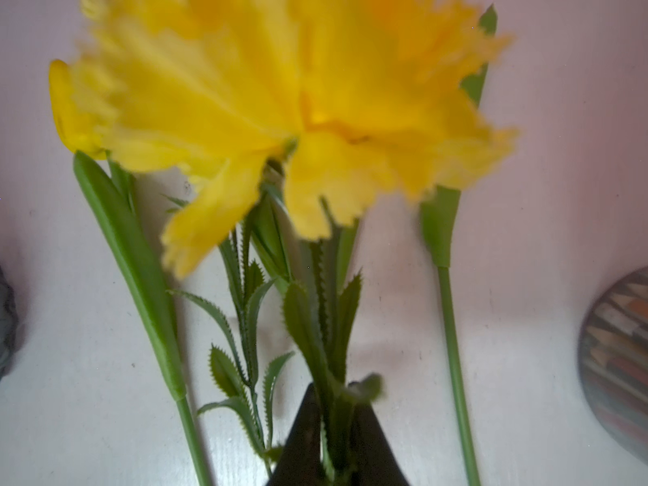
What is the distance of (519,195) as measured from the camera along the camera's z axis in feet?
0.416

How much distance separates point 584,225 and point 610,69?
0.229 ft

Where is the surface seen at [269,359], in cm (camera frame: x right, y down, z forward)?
(-2.8, 5.7, 14.4)

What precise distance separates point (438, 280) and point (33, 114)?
256 mm

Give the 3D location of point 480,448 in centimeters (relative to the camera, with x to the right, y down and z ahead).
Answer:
(7.4, 9.0, 12.5)

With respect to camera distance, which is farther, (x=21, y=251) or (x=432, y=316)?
(x=21, y=251)

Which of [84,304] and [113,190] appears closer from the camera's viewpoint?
[113,190]

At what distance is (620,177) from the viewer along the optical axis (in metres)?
0.120

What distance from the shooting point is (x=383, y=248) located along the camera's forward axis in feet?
0.449

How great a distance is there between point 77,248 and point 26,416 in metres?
0.098

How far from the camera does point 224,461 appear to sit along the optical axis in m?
0.146

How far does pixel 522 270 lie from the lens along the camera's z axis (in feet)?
0.411

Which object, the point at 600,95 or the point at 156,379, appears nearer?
the point at 600,95

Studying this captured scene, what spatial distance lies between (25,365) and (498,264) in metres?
0.270

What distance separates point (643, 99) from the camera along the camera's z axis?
4.71 inches

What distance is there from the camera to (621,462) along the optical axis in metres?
0.115

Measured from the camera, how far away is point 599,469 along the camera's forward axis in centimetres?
11.7
